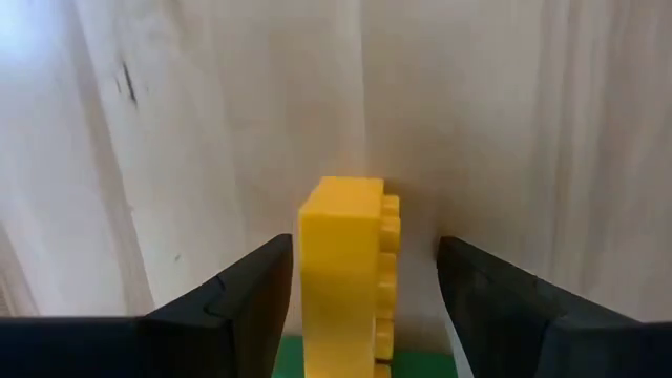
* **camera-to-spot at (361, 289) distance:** 8.3cm
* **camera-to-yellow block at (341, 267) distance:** 8.2cm
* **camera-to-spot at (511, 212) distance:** 10.2cm
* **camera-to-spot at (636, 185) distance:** 9.4cm
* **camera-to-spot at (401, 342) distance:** 12.3cm
